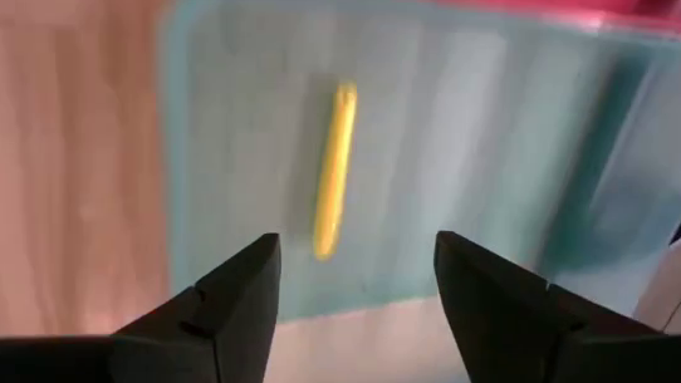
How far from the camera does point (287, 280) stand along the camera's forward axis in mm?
224

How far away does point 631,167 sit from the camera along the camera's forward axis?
277mm

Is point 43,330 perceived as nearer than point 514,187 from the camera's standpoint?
Yes

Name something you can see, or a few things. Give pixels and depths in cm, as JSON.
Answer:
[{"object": "yellow marker", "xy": [336, 168], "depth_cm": 19.7}]

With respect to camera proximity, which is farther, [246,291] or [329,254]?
[329,254]

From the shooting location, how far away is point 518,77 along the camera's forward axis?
0.224 meters

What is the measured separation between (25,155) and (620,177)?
33.7 centimetres

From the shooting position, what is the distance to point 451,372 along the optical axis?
337 millimetres

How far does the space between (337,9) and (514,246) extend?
0.690ft

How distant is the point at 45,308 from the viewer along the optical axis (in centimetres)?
17.5

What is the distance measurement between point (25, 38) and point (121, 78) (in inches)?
1.22

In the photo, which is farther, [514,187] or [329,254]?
[514,187]

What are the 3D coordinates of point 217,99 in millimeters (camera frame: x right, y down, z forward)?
(-51, -38, 165)

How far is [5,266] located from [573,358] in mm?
198

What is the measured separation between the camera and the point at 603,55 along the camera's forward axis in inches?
9.50

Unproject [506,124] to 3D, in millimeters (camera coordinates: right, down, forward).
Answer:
(96, -39, 237)

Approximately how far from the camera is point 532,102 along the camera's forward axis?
237 millimetres

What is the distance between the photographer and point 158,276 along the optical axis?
0.626 feet
